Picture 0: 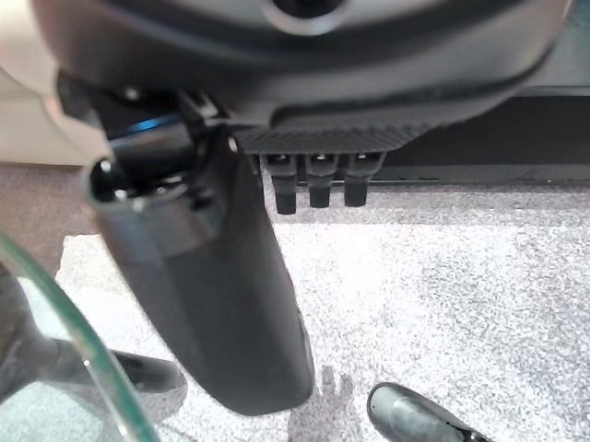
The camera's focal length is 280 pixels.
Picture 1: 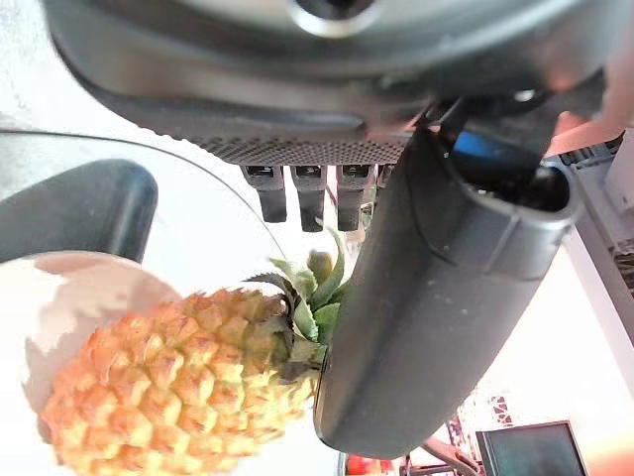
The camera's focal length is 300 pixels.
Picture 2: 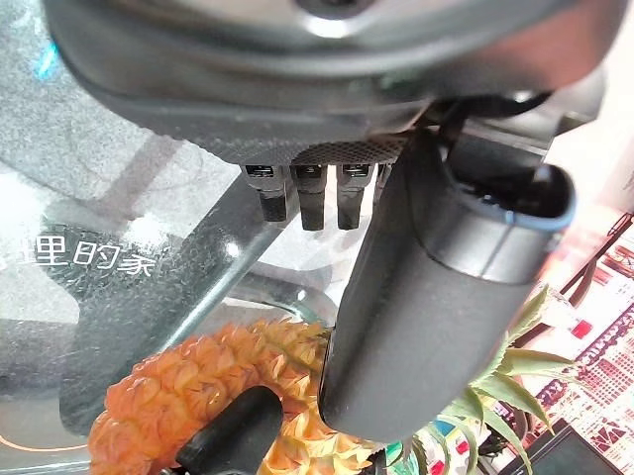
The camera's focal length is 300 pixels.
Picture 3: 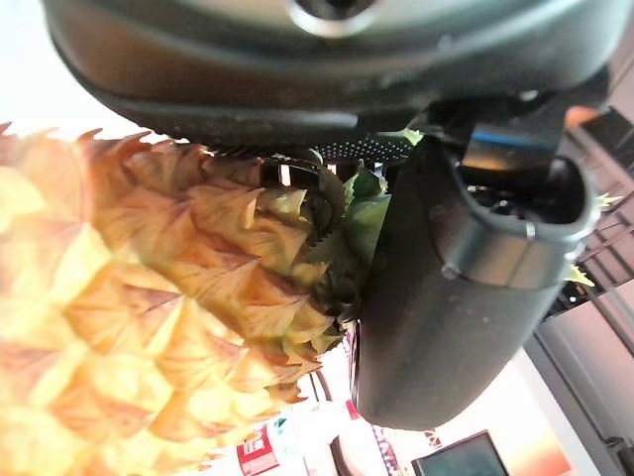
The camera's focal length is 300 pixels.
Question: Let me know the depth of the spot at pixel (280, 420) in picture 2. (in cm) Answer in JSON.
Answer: {"result_cm": 12.0}

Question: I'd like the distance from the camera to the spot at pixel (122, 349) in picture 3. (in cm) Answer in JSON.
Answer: {"result_cm": 6.8}

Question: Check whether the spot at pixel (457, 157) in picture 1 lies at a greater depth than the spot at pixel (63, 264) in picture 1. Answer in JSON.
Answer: {"result": false}

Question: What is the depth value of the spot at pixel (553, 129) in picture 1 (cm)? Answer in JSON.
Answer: {"result_cm": 5.3}

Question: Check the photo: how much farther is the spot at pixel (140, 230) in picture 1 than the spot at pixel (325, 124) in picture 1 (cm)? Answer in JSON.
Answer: {"result_cm": 19.0}

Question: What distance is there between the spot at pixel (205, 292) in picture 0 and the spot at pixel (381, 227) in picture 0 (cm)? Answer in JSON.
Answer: {"result_cm": 45.5}

